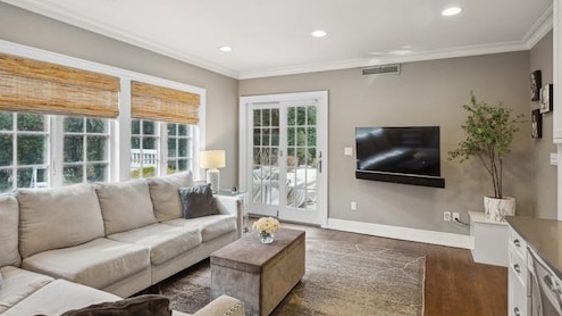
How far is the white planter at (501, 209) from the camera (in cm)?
362.9
